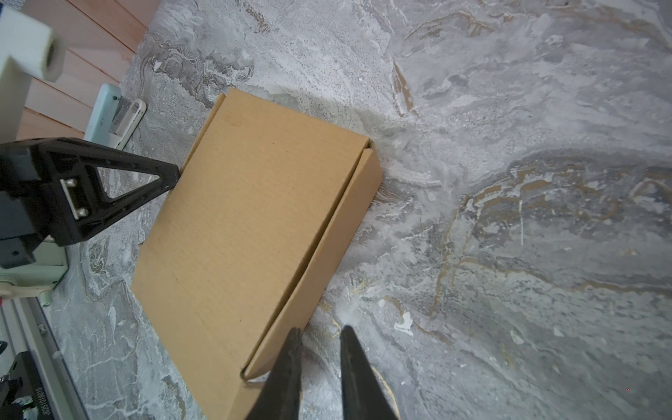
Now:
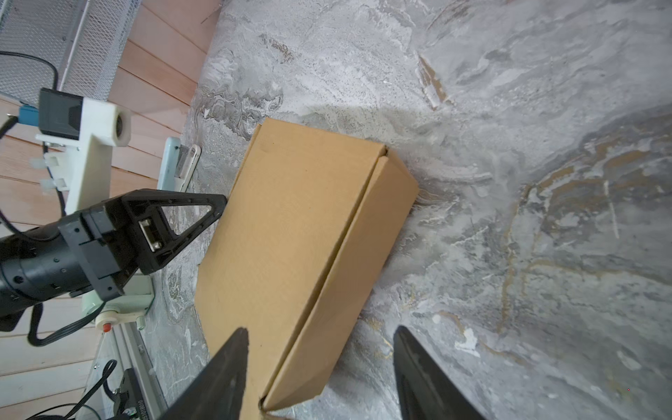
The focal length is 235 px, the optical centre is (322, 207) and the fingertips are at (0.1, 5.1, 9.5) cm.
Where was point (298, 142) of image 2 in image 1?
[275, 121]
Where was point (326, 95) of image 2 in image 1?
[301, 78]
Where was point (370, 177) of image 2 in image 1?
[356, 165]
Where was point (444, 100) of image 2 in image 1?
[410, 109]
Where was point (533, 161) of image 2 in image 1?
[473, 176]
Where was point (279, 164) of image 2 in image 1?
[249, 139]
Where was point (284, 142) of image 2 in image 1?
[258, 119]
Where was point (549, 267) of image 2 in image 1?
[474, 264]
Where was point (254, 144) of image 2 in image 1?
[217, 114]
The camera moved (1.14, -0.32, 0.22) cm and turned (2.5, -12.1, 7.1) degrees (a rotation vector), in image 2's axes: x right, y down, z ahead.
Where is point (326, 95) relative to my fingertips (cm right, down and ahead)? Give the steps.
Same point in image 1: (301, 78)
Lens distortion: small
Corrected for the turn = (301, 78) rotated by (-2.5, 12.1, -7.1) degrees = (336, 92)
Shift in x = 336 − 326 = 10 px
Pixels from centre = 336 − 322 = 14 px
Depth = (focal length × move right − pixels from centre × move ahead) ÷ shift = (235 × 1.14 − 14 × 0.22) ÷ 10 = (267.9 − 3.08) ÷ 10 = 264.82 ÷ 10 = 26.5 cm
Right of the camera ≈ 0.4 cm
Down from the camera ≈ -11.8 cm
From the fingertips = (right, down, depth) − fingertips = (0.4, -11.8, 26.5) − (0.1, 5.1, 9.5) = (0.3, -16.9, 17.0) cm
Between the fingers? no
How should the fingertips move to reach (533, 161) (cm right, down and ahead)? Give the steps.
Same point in image 1: (473, 176)
Lens distortion: small
Corrected for the turn = (473, 176) rotated by (-2.5, 12.1, -7.1) degrees = (548, 157)
Shift in x = 548 − 533 = 15 px
Pixels from centre = 548 − 322 = 226 px
Depth = (focal length × move right − pixels from centre × move ahead) ÷ shift = (235 × 1.14 − 226 × 0.22) ÷ 15 = (267.9 − 49.72) ÷ 15 = 218.18 ÷ 15 = 14.5 cm
Right of the camera ≈ 13.1 cm
Down from the camera ≈ -2.6 cm
From the fingertips = (right, down, depth) − fingertips = (13.1, -2.6, 14.5) − (0.1, 5.1, 9.5) = (13.0, -7.7, 5.0) cm
Between the fingers? no
